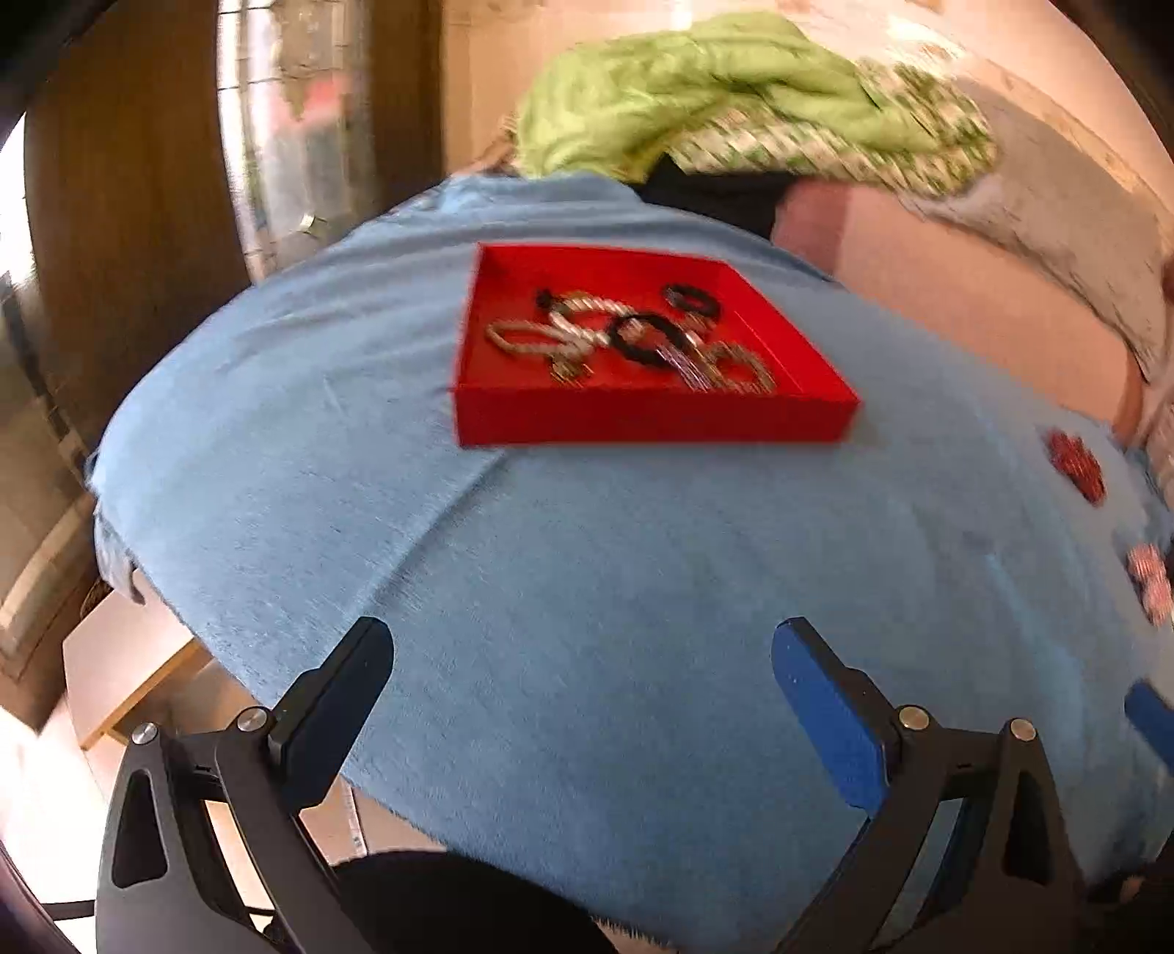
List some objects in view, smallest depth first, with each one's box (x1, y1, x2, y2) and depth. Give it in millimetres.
1. red box: [452, 244, 859, 446], 204 mm
2. black hair tie: [607, 312, 693, 368], 276 mm
3. beaded bracelet: [485, 321, 594, 360], 281 mm
4. black hair tie: [663, 283, 721, 321], 379 mm

